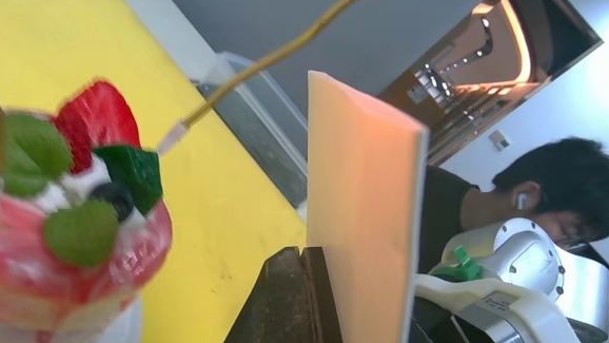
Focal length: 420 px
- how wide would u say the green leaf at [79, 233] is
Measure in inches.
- 0.8 inches.
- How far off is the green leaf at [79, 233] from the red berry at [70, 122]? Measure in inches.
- 1.7 inches.
